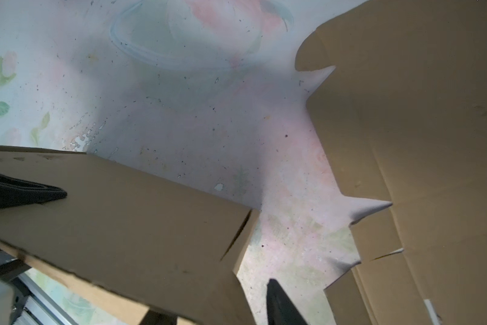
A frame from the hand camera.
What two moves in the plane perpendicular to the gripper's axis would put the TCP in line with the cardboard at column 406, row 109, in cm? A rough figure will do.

Go 21 cm to the right and 4 cm up.

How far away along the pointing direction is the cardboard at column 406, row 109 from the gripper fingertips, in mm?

It's 167 mm.

